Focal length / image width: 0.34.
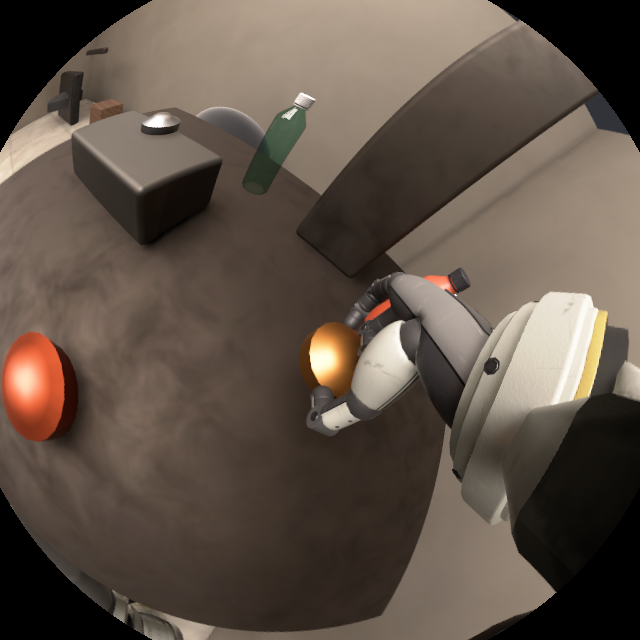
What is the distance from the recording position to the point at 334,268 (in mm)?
335

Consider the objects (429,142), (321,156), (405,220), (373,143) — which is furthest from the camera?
(321,156)

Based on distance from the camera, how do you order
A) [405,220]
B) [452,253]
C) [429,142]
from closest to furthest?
[429,142] < [405,220] < [452,253]

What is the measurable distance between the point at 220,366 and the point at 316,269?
0.193 meters

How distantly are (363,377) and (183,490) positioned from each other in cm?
18.3

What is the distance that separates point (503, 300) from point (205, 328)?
662mm

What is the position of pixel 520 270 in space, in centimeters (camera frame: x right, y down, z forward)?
(57.5, -14.2, 42.4)

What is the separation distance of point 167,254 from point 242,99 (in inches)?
49.11

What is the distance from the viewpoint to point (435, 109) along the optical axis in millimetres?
125

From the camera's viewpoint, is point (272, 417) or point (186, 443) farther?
point (272, 417)

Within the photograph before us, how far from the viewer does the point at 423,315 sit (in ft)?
0.234

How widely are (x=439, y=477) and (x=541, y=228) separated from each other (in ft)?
2.526

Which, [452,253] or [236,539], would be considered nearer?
[236,539]

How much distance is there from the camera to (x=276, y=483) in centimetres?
16.5

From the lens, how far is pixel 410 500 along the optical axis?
0.233 m

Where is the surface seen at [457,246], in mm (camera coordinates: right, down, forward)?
(608, -325, 792)

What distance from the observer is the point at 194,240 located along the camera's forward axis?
0.715 ft

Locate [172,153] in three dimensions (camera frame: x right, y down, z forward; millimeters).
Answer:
(-161, -181, 148)

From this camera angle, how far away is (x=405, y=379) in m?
0.074

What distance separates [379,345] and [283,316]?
0.182 meters

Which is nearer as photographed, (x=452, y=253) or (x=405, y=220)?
(x=405, y=220)

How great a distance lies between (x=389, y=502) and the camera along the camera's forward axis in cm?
21.5

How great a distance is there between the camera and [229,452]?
157mm
